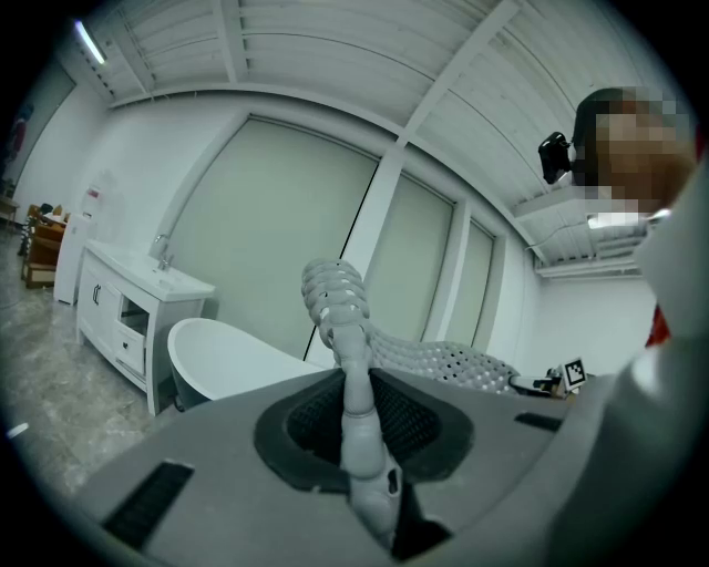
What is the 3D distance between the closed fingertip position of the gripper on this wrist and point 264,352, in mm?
1148

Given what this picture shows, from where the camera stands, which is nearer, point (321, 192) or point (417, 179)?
point (321, 192)

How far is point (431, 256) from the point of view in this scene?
5.276 feet

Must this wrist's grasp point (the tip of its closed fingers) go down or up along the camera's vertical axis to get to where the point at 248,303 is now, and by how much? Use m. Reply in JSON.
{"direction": "down", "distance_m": 0.109}

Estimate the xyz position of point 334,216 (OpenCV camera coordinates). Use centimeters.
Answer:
(-18.7, -58.0, 138.0)

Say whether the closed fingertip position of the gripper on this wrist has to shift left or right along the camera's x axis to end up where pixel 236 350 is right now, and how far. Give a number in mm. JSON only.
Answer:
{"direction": "left", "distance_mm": 752}

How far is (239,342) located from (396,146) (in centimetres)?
215.9

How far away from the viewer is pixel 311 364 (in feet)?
3.666

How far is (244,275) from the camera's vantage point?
1183 mm

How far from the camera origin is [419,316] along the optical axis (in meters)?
1.551

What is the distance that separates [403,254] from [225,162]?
1.942 meters

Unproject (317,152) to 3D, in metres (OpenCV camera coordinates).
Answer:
(-0.371, -1.276, 1.360)

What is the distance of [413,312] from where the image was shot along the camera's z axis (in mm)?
1536

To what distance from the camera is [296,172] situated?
1308 millimetres

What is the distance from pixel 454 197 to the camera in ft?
5.319

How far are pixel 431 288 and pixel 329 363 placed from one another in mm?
1183

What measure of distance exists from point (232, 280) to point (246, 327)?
38.9 centimetres

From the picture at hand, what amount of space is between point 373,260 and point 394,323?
605mm

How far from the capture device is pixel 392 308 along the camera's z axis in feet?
4.870

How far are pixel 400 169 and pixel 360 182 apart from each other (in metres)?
0.416

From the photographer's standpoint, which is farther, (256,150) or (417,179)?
(417,179)

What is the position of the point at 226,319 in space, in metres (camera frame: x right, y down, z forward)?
(-1.032, 0.289, 1.130)

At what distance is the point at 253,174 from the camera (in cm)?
121.1

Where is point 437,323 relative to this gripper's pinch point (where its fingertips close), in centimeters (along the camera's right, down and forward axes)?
(75.7, 32.9, 135.2)
